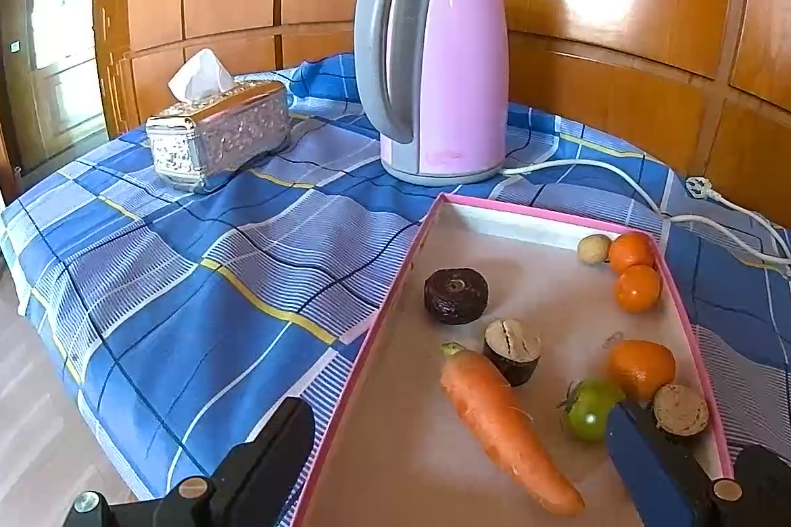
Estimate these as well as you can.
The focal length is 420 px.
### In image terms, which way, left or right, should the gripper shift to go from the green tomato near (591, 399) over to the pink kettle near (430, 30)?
left

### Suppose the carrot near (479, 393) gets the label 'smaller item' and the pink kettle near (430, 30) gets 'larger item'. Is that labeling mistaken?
no

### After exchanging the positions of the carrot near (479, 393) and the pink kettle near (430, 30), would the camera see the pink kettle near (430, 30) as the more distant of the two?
no

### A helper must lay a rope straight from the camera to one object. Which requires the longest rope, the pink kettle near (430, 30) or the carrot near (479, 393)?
the pink kettle

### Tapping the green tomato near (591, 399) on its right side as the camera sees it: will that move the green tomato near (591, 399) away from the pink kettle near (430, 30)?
no

